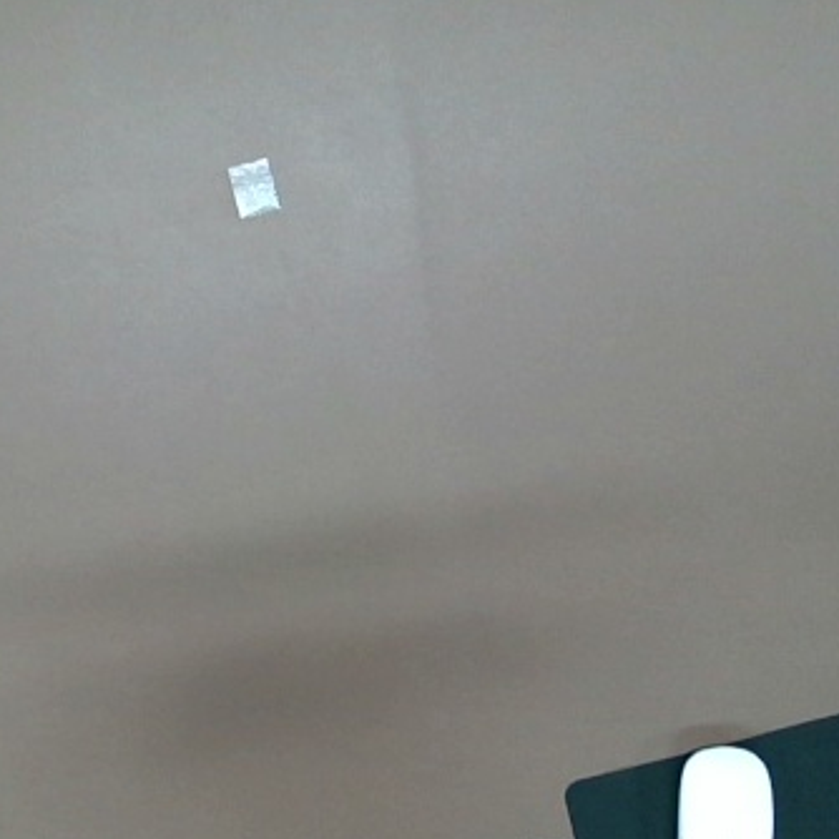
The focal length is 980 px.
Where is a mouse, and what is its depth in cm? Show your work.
Location: (722, 827)
Opposite edges: (679, 828), (772, 828)
Apparent size = 772 − 679 = 93 px
Actual size ≈ 5.8 cm
Distance = focal length × actual size ÷ apparent size = 980 × 5.8 ÷ 93 = 61.1 cm
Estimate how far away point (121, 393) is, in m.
0.586
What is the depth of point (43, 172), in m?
0.563
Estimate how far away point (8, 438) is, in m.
0.591
